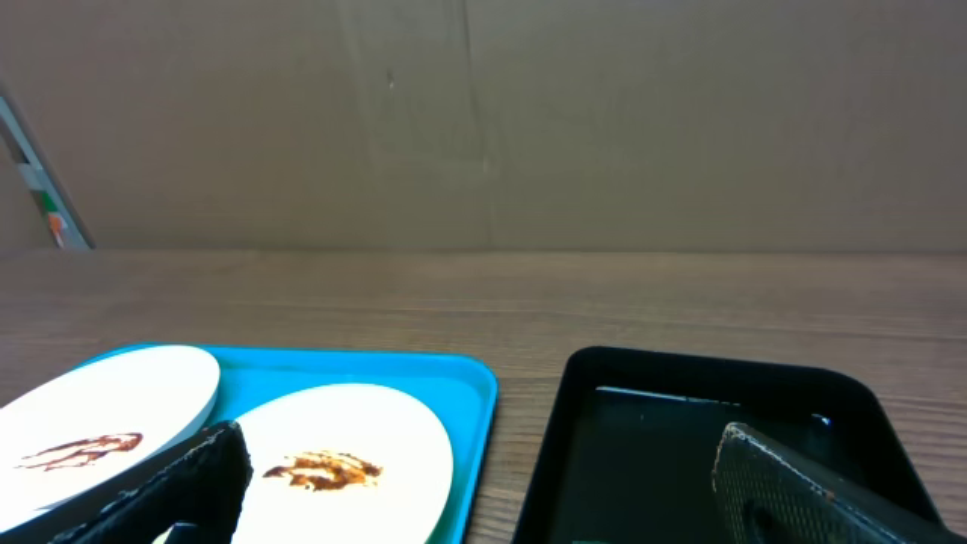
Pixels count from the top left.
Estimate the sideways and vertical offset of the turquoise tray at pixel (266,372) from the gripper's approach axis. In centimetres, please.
It's 19.8 cm to the left and 20.2 cm down in the gripper's frame.

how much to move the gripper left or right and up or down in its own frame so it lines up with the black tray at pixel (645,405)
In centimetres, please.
In the end effector's frame, pointing the fingers straight at the black tray at pixel (645,405) calls for a shift of 12.0 cm to the right and 16.6 cm down.

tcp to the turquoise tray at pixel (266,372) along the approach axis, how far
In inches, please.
It's 11.7 in.

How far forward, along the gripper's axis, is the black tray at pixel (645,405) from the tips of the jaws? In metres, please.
Looks like 0.211 m.

